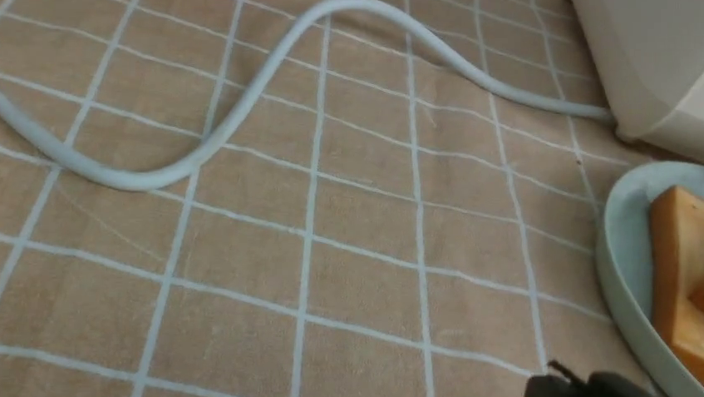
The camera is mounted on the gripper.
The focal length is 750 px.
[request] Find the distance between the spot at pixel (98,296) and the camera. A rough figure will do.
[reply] About 0.23 m
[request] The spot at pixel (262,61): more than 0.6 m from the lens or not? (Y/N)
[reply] N
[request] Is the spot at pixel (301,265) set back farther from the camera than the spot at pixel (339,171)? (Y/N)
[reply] N
